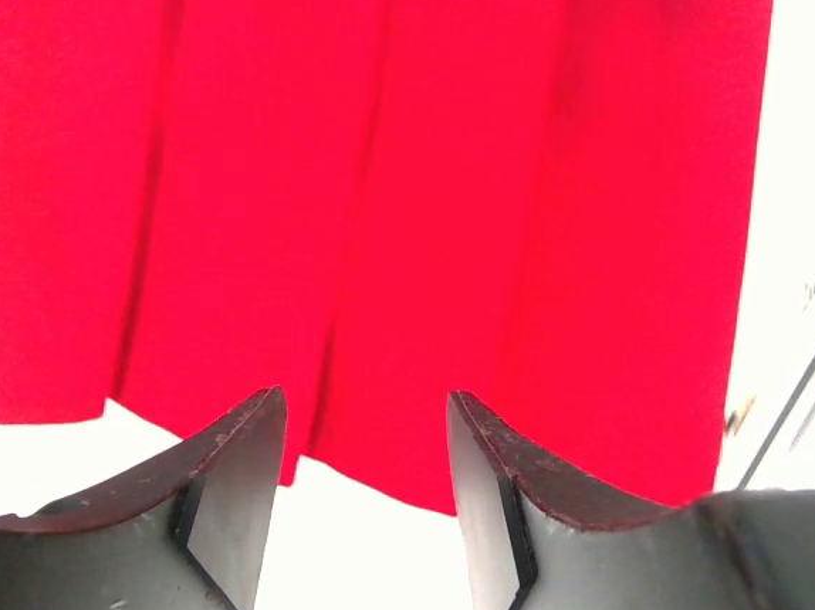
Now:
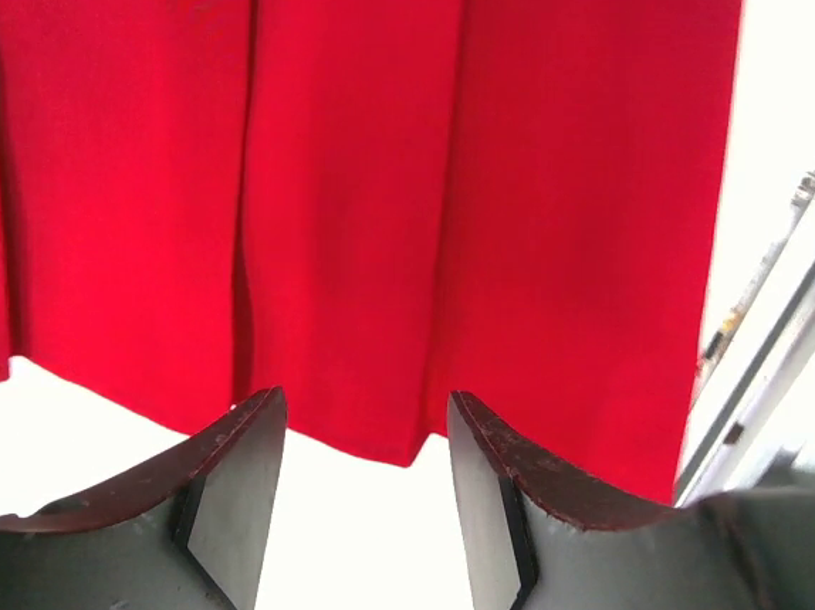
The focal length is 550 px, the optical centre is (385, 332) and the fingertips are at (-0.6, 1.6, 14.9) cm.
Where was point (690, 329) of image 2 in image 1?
[718, 386]
